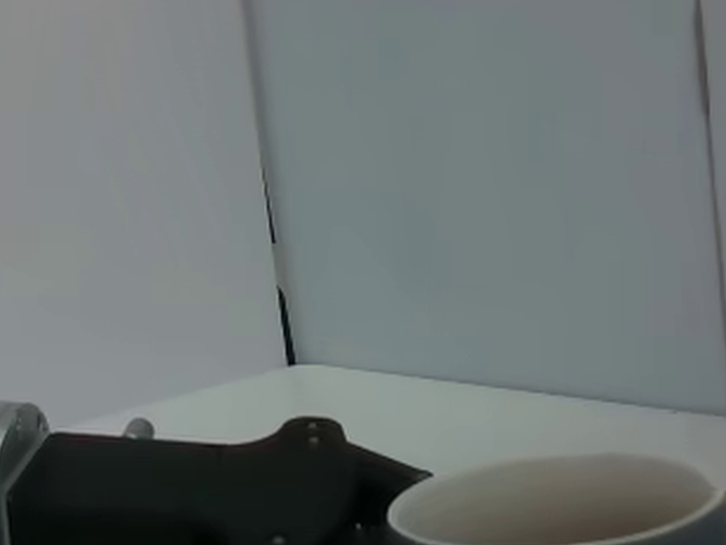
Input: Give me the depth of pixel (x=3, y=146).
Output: 0.892 m
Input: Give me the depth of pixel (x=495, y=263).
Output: 0.850 m
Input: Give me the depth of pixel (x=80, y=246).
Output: 0.929 m
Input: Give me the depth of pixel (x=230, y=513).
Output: 0.392 m
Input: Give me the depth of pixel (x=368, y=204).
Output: 0.933 m
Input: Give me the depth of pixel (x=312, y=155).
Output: 0.972 m
